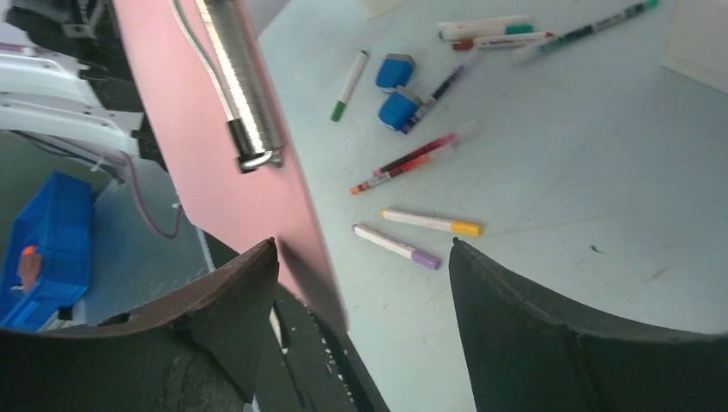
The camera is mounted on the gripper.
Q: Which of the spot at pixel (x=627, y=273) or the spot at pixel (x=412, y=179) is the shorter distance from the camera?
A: The closer one is the spot at pixel (x=627, y=273).
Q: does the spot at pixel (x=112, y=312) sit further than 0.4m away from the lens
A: Yes.
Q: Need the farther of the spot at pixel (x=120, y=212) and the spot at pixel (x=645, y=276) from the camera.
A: Looks like the spot at pixel (x=120, y=212).
